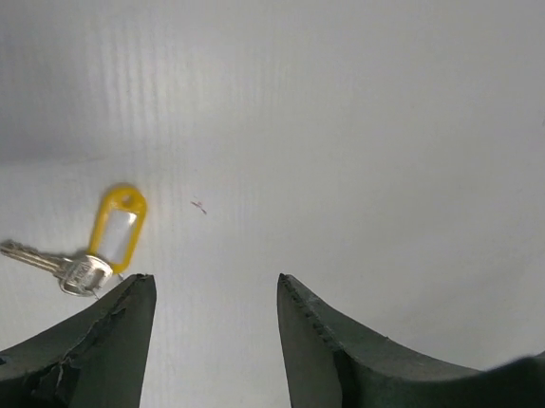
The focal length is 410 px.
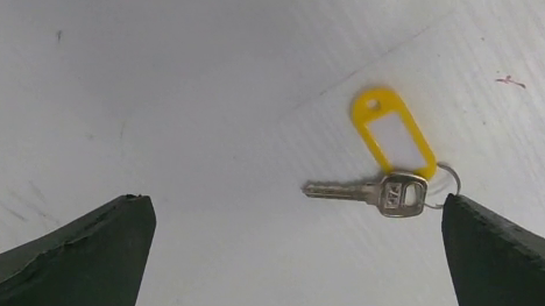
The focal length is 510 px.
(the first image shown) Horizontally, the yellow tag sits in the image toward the left.
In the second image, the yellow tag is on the right.
